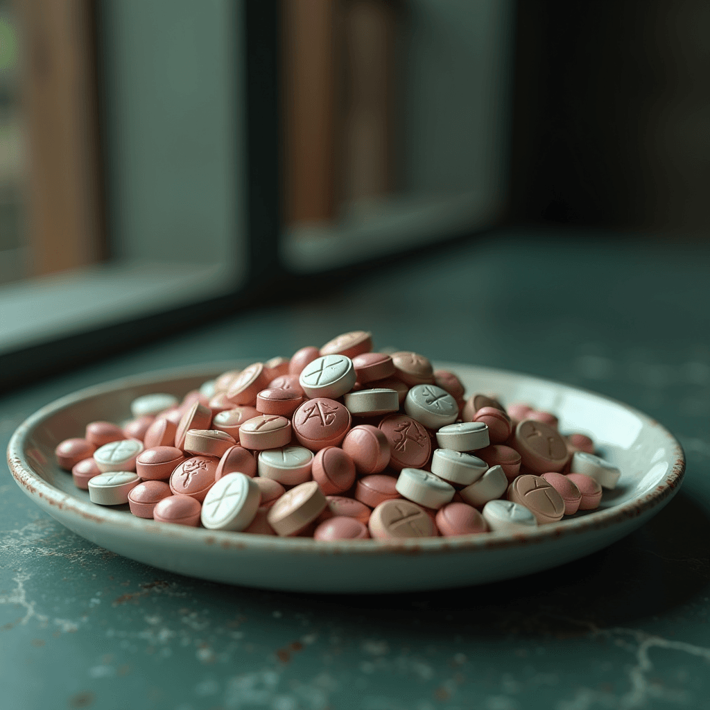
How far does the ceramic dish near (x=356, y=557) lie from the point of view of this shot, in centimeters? Roughly 18.9 cm.
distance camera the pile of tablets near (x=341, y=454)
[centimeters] The depth is 21.7 cm.
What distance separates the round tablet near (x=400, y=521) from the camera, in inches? Approximately 8.0 in.
